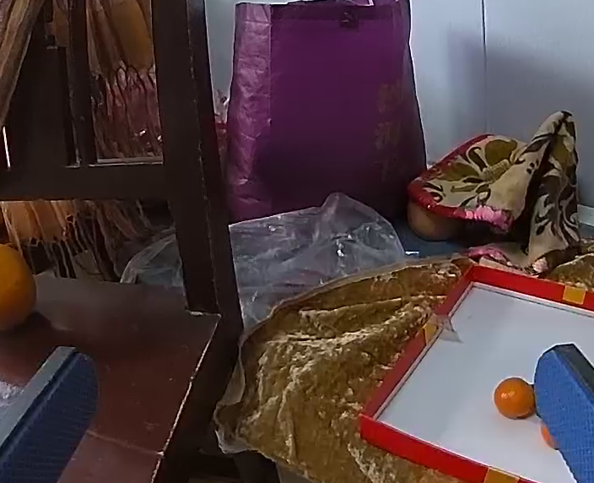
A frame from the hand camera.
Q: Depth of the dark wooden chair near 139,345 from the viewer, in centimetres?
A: 42.5 cm
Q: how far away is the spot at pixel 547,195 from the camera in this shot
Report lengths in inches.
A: 22.3 in
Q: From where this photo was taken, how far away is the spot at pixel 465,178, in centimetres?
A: 67.5 cm
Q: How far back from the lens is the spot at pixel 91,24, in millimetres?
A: 475 mm
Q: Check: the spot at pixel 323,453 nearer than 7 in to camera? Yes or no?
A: no
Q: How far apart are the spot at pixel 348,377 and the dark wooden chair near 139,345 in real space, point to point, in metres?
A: 0.188 m
